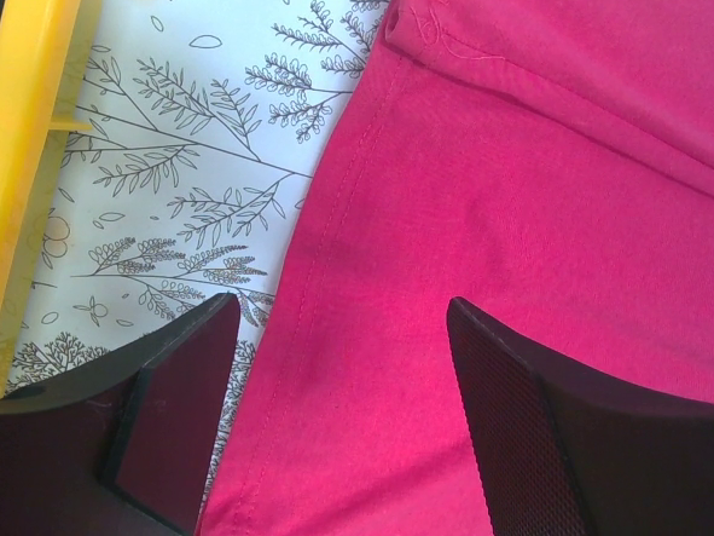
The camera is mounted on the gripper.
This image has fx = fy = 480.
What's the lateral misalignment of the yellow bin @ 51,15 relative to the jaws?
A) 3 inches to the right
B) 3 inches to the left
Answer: B
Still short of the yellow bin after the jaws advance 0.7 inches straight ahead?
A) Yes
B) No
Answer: A
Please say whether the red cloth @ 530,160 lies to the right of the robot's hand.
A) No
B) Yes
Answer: B
